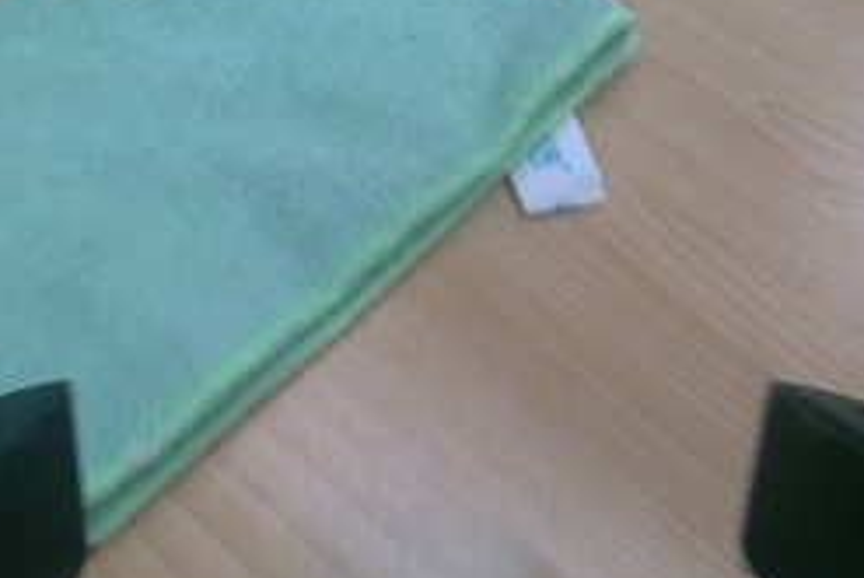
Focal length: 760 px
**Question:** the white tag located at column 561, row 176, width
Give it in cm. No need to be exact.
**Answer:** 2 centimeters

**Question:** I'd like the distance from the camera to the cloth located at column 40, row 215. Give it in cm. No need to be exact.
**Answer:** 17 centimeters

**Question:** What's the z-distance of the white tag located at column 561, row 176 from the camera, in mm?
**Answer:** 178 millimeters

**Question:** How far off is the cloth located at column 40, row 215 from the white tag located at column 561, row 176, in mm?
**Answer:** 120 millimeters

